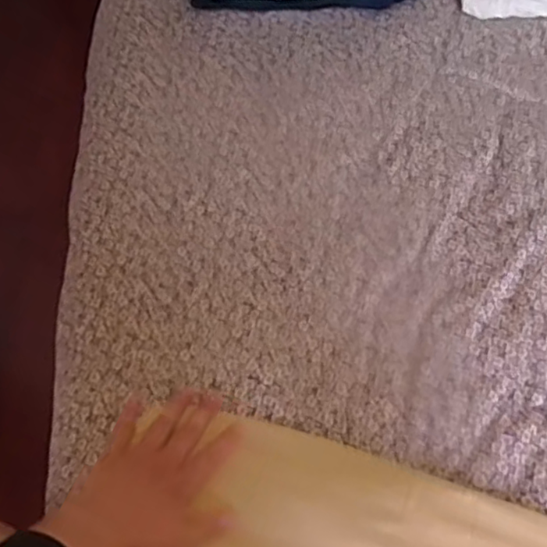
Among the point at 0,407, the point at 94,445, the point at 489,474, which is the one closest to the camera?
the point at 489,474

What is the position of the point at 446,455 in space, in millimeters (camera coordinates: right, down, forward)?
(150, 157, 533)

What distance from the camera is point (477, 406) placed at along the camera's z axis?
0.546 m

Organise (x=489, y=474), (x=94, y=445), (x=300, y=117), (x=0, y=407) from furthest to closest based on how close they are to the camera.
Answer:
(x=0, y=407)
(x=300, y=117)
(x=94, y=445)
(x=489, y=474)

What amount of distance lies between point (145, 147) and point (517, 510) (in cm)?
53.3

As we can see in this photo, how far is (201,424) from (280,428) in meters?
0.069

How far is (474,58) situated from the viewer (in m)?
0.765

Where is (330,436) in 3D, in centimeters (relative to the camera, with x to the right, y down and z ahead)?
(5.1, 14.4, 55.4)

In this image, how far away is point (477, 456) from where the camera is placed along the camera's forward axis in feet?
1.731

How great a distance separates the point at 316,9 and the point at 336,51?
0.329 ft

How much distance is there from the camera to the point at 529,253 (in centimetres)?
61.7

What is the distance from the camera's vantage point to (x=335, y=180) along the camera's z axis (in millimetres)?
686

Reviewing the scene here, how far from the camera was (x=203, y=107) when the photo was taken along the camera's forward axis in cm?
74.5

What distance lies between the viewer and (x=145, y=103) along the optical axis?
75.5 cm

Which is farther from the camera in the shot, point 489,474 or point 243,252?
point 243,252

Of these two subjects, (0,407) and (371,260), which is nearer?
(371,260)

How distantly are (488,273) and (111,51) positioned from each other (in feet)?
1.803

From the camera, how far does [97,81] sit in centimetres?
80.5

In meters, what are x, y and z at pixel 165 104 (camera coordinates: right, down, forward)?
(-0.129, -0.202, 0.752)

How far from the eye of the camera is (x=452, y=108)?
72.8 centimetres

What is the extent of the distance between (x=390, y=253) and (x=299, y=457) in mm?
224

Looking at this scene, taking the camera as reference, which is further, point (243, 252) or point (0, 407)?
point (0, 407)

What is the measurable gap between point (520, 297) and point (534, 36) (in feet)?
1.303
